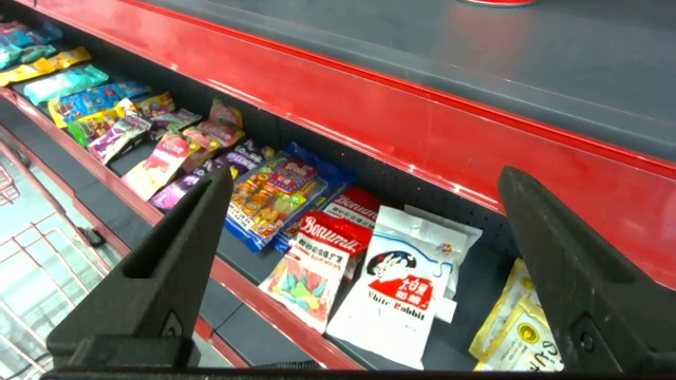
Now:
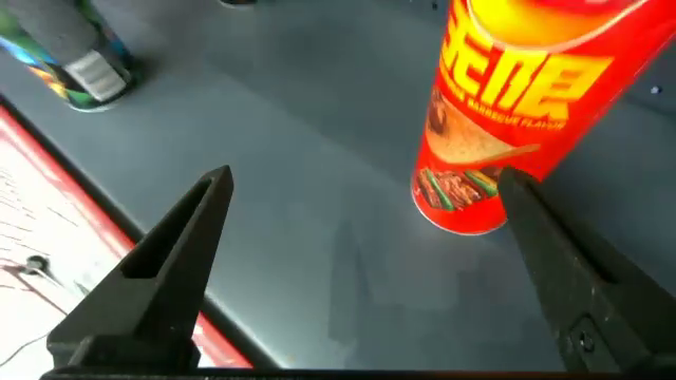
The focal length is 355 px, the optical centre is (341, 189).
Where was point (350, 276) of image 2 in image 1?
[410, 18]
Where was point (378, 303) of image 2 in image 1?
[441, 26]
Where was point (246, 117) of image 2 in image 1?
out of view
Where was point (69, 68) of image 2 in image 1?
out of view
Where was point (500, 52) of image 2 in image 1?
out of view
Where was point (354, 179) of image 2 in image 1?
out of view
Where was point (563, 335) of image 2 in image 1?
on the gripper
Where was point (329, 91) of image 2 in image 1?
out of view
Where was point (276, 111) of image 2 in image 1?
out of view
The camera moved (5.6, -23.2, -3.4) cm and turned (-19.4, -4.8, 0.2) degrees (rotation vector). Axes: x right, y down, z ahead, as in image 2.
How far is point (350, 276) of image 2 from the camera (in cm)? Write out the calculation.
In image 1: (410, 18)
Lens distortion: small
Corrected for the turn = (410, 18) rotated by (19.4, 4.8, -0.2) degrees = (465, -175)
Disparity in y = -175 - 276 = -451 px
Pixels from centre = -175 - 189 = -364 px
Depth = (focal length * move down - pixels from centre * move ahead) / disparity = (355 * (-23.2) - (-364) * (-3.4)) / (-451) = (-8236 - 1237.6) / (-451) = -9473.6 / (-451) = 21.0 cm
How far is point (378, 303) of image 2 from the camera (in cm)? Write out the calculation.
In image 1: (441, 26)
Lens distortion: small
Corrected for the turn = (441, 26) rotated by (19.4, 4.8, -0.2) degrees = (506, -165)
Disparity in y = -165 - 303 = -468 px
Pixels from centre = -165 - 189 = -354 px
Depth = (focal length * move down - pixels from centre * move ahead) / disparity = (355 * (-23.2) - (-354) * (-3.4)) / (-468) = (-8236 - 1203.6) / (-468) = -9439.6 / (-468) = 20.2 cm
